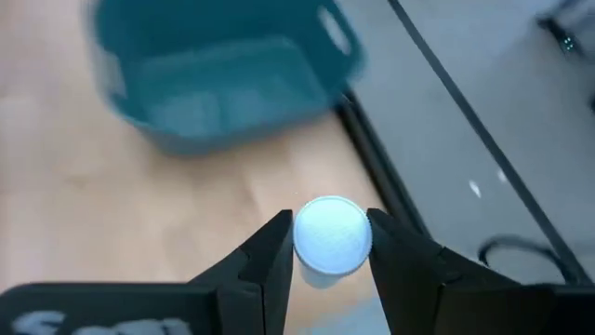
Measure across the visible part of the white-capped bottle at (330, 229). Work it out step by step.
Real size: about 2.7 cm
Endpoints: (322, 196), (342, 278)
Size in the image = sqrt((342 - 322)^2 + (278 - 196)^2) = 84 px
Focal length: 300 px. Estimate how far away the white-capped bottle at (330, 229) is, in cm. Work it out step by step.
Depth = focal length * real size / size in the image = 300 * 2.7 / 84 = 9.6 cm
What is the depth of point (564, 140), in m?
1.51
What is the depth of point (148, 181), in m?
0.26
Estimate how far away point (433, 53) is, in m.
1.63
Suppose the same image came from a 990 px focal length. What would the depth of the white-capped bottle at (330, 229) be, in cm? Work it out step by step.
Depth = focal length * real size / size in the image = 990 * 2.7 / 84 = 31.8 cm
